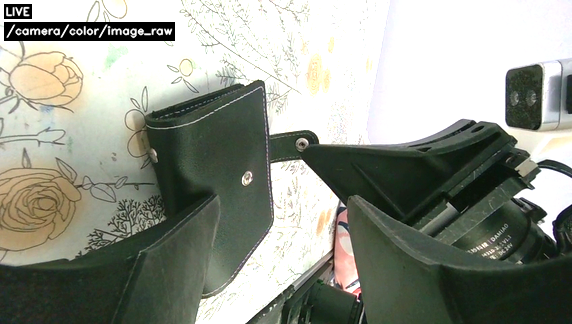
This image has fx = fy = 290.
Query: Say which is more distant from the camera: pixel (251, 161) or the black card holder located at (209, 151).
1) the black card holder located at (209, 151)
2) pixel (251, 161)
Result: 2)
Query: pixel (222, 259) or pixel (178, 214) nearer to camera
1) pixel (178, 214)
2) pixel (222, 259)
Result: 1)
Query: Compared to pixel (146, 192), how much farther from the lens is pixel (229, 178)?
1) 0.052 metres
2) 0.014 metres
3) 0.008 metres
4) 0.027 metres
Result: 4)
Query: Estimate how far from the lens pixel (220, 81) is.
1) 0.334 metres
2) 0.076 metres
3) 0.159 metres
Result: 3)
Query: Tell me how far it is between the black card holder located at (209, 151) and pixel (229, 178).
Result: 0.025 metres
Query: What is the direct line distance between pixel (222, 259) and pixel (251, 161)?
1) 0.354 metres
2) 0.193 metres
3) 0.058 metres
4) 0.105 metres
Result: 3)
